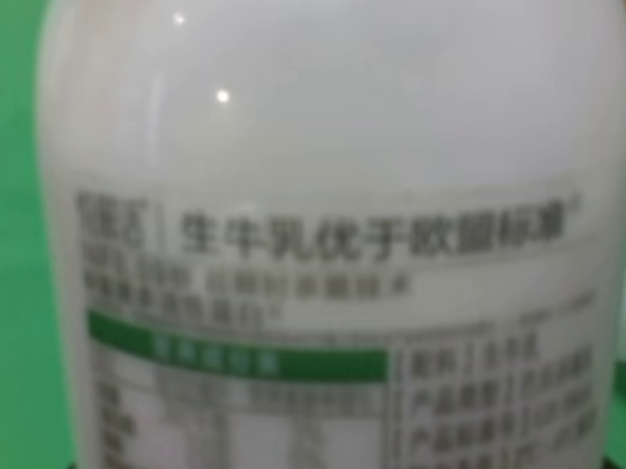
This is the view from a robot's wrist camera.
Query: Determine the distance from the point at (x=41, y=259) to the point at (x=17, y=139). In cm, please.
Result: 6.2
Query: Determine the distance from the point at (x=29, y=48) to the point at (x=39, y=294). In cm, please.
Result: 12.6
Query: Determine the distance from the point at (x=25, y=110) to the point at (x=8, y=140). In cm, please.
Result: 1.7
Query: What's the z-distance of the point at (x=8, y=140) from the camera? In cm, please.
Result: 37.3
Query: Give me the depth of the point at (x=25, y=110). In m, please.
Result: 0.379
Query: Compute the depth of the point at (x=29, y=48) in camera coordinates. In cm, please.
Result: 39.1
